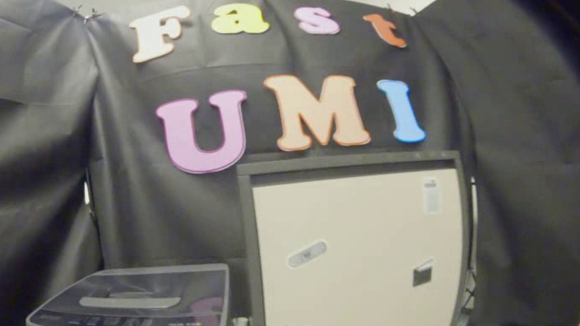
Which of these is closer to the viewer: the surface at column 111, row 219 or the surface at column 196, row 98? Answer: the surface at column 111, row 219
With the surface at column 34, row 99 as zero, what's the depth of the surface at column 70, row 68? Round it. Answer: about 0.14 m
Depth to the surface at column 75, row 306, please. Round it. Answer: about 0.32 m
